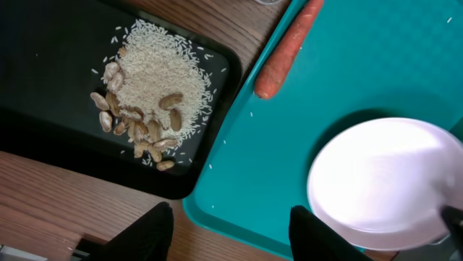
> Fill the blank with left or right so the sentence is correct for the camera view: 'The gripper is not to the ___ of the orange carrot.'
right
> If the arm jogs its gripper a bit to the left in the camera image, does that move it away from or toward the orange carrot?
away from
